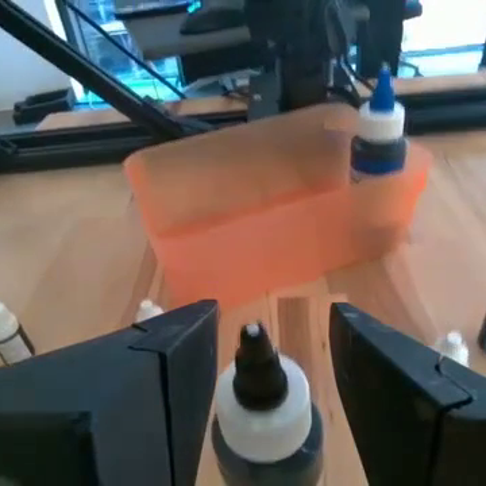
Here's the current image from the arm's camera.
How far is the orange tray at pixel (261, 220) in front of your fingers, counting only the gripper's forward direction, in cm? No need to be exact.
about 14 cm

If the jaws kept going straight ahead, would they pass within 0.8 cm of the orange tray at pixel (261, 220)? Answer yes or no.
no

